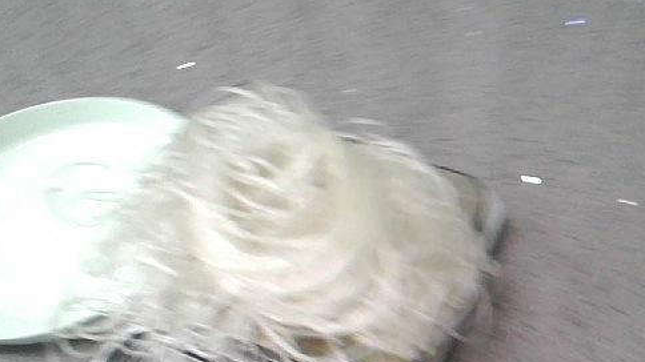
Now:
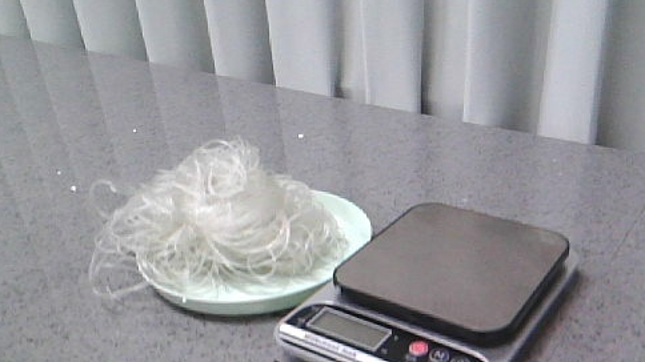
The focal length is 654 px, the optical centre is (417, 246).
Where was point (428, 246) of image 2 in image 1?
hidden
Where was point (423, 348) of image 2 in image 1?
out of view
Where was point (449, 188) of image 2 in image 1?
[327, 70]
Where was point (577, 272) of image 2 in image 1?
[500, 215]
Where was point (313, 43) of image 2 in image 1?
out of view
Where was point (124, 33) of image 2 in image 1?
out of view
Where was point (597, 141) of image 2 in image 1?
out of view
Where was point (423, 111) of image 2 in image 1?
out of view
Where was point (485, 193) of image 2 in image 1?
[376, 78]
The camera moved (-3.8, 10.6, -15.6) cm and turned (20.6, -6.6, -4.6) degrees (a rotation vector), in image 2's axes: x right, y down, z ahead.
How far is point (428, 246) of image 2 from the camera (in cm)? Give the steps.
Same point in image 1: hidden, so can't triangulate
Depth ≈ 48.9 cm
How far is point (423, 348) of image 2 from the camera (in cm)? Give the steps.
Same point in image 1: out of view, so can't triangulate
Depth ≈ 41.1 cm
